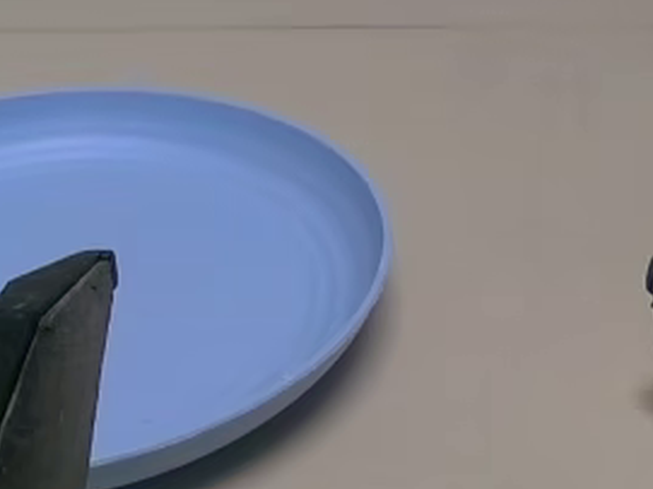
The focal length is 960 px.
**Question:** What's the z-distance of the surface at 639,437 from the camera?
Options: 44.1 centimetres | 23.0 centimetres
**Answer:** 23.0 centimetres

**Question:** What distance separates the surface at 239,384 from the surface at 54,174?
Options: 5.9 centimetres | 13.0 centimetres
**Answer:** 13.0 centimetres

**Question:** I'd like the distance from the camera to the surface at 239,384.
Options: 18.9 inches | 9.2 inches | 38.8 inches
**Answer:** 9.2 inches

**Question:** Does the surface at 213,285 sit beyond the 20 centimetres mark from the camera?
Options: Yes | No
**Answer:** Yes

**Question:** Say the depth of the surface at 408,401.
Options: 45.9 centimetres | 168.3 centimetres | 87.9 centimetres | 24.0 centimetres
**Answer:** 24.0 centimetres

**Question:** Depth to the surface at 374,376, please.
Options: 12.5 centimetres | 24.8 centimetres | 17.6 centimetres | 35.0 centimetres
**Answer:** 24.8 centimetres

